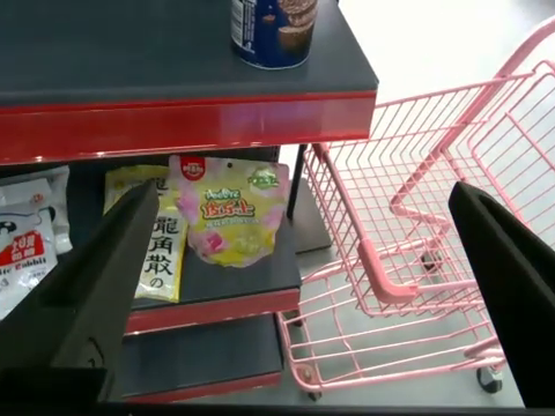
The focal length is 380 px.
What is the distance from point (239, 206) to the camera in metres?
0.555

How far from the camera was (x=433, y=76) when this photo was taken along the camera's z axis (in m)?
2.033

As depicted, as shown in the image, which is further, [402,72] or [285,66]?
[402,72]

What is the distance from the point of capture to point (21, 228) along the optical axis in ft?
1.959

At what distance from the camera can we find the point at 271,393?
39.62 inches

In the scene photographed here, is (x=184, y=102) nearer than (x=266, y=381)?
Yes

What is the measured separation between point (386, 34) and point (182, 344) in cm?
205.0

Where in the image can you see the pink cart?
[426, 150]

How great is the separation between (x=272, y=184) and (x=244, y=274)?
0.188 meters

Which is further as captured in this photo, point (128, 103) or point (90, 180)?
point (90, 180)

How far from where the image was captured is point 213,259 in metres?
0.629

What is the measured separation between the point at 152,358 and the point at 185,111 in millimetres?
817

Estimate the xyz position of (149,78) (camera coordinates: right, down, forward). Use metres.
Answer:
(-0.093, -0.094, 0.273)

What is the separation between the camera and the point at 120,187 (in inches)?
27.31

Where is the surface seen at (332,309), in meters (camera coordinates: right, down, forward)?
(0.164, 0.307, 1.152)

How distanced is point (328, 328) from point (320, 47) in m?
0.936

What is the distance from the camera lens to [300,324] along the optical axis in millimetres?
1068

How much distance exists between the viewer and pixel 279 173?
535 millimetres
